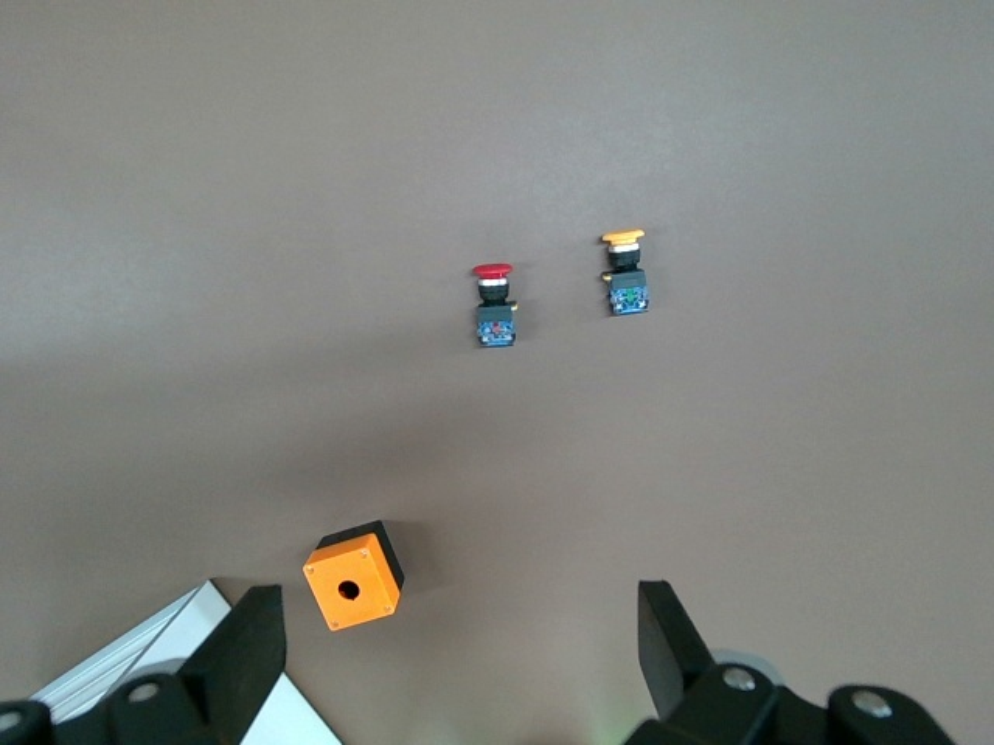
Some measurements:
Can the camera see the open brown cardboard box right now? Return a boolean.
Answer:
False
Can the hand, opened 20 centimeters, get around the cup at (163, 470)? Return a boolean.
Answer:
Cup not visible
